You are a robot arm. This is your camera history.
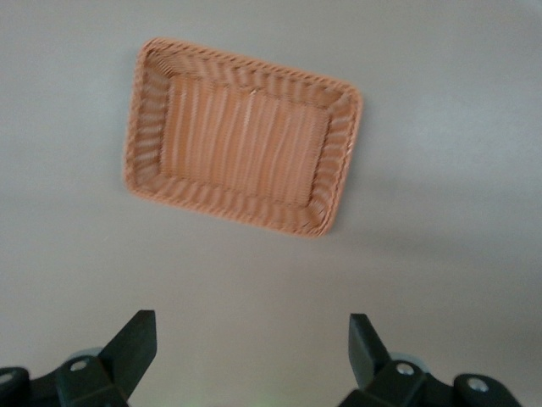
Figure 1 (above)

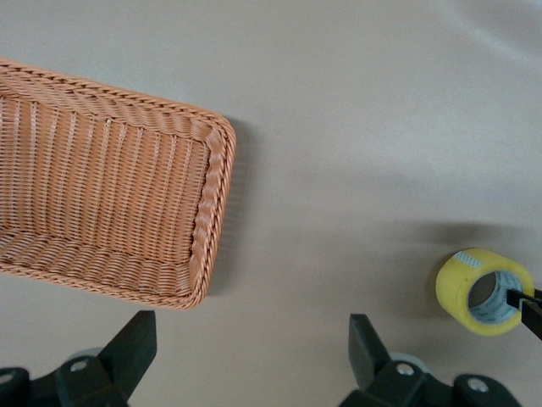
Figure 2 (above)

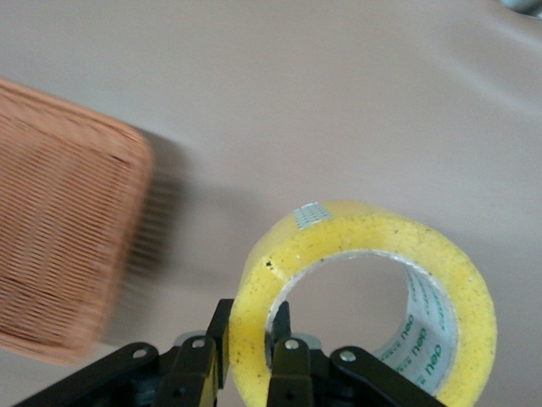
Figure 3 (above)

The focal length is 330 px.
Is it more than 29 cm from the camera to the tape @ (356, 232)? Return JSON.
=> {"result": false}
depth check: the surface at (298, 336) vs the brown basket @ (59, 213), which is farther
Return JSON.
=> {"result": "brown basket @ (59, 213)"}
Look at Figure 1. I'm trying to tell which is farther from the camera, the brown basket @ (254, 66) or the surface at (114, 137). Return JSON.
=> {"result": "surface at (114, 137)"}
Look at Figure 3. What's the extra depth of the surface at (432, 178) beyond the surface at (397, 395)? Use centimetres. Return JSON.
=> {"result_cm": 27.5}
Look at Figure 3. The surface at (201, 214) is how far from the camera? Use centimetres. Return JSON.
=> {"result_cm": 36.9}
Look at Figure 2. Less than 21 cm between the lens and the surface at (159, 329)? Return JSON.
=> {"result": false}
